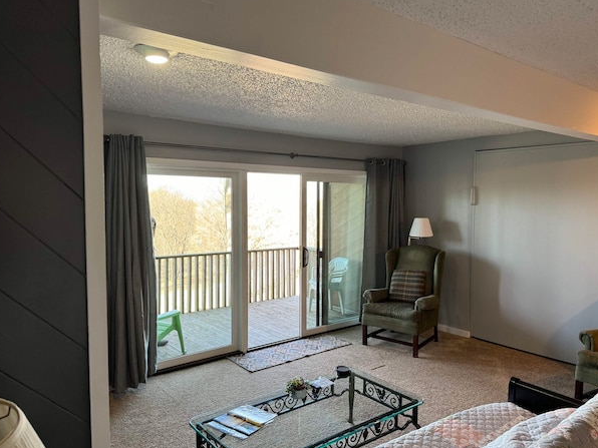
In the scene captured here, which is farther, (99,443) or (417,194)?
(417,194)

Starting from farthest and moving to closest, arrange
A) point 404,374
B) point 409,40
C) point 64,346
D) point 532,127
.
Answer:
1. point 404,374
2. point 532,127
3. point 409,40
4. point 64,346

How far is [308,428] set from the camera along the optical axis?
243 centimetres

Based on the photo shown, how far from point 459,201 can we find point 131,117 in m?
3.65

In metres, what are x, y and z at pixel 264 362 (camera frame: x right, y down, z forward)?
(-0.34, 1.36, 4.22)

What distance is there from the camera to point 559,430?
1282mm

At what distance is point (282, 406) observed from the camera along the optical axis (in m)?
2.64

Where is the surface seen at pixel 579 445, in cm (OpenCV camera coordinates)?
(81, 64, 123)

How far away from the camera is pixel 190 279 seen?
13.9 feet

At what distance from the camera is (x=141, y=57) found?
224cm

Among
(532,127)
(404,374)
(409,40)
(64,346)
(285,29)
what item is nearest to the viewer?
(64,346)

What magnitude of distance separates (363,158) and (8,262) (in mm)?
4751

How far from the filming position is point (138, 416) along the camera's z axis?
3.17 m

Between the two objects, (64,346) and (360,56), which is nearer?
(64,346)

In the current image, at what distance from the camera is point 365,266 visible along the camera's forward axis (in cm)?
540

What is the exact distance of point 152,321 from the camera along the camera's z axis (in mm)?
3751

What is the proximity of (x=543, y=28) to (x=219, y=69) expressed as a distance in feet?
5.22

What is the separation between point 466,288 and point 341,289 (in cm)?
148

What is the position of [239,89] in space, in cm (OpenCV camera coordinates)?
(-39, -88, 285)

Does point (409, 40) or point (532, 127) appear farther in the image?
point (532, 127)

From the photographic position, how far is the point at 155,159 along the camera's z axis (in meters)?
3.80

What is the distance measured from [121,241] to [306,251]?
216cm

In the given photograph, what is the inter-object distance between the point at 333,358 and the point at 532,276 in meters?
2.23
